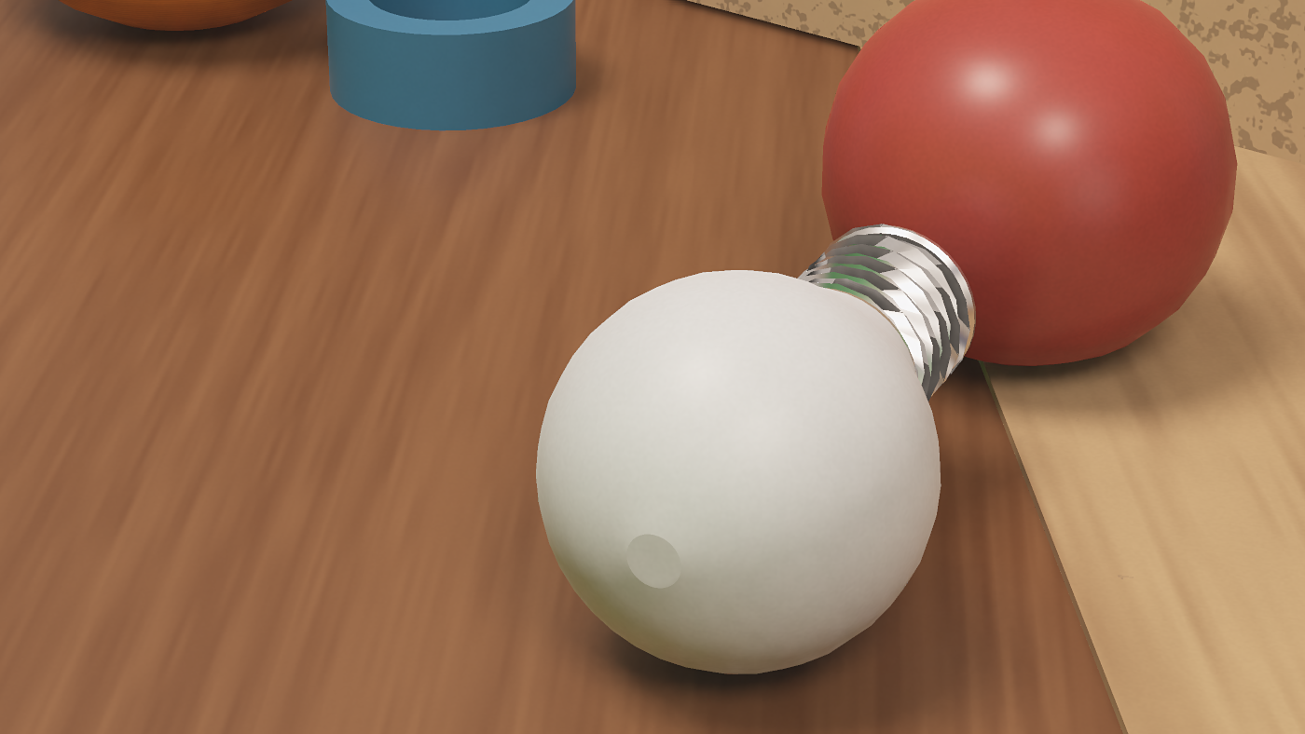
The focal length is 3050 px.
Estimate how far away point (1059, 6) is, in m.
0.46
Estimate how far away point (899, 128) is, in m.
0.45
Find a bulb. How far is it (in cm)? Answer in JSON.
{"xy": [757, 452], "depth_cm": 37.0}
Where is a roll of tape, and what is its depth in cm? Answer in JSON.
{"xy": [451, 61], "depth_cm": 56.8}
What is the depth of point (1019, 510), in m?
0.44
